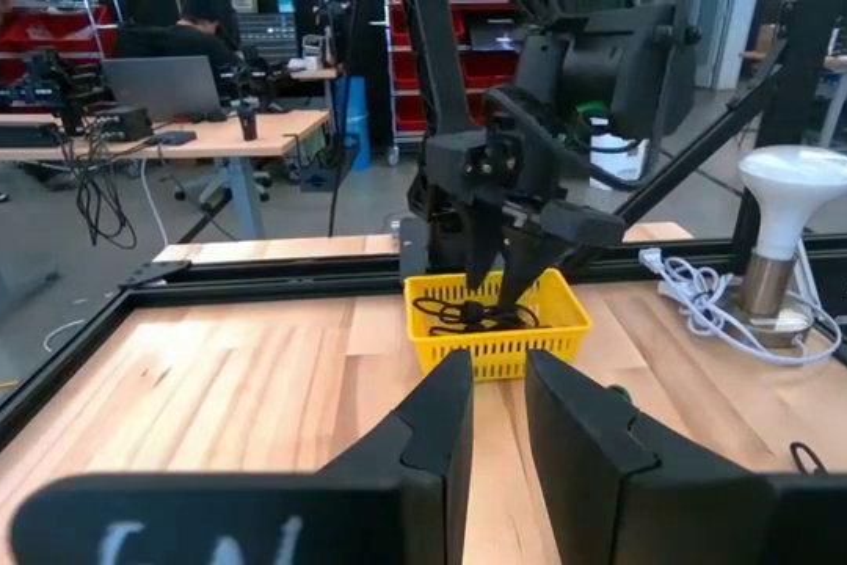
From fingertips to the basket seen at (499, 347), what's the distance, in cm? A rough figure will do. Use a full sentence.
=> From the end effector fingertips to the basket seen at (499, 347) it is 31 cm.
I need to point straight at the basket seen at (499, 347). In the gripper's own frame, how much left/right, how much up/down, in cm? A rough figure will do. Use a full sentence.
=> It's 2 cm right and 14 cm down in the gripper's frame.
